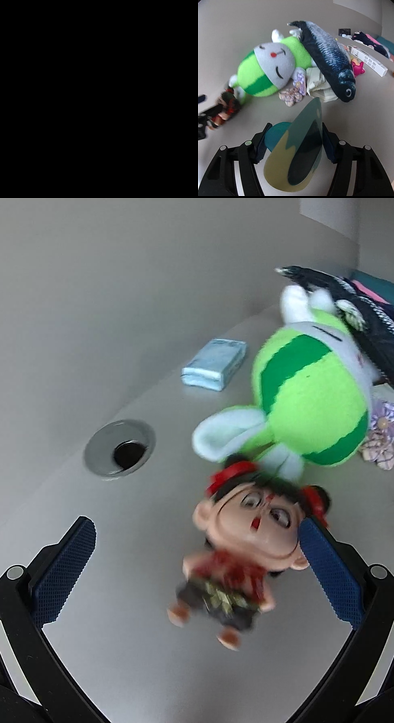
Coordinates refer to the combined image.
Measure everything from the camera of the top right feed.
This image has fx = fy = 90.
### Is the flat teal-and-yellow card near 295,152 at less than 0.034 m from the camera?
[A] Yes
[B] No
B

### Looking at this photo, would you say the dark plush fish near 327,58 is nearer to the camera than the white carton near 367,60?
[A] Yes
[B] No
A

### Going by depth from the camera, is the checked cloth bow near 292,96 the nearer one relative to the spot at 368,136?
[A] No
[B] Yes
A

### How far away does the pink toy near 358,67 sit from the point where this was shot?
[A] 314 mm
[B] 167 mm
B

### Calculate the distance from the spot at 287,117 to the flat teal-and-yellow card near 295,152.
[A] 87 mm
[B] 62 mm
A

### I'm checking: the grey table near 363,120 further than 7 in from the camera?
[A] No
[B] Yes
A

